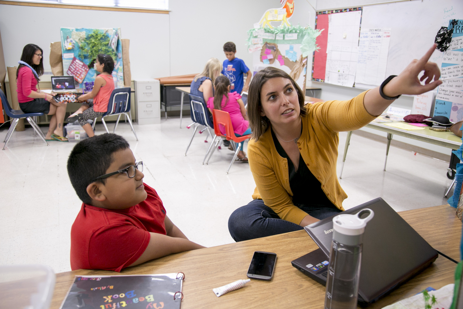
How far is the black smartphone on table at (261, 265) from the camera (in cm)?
93.6
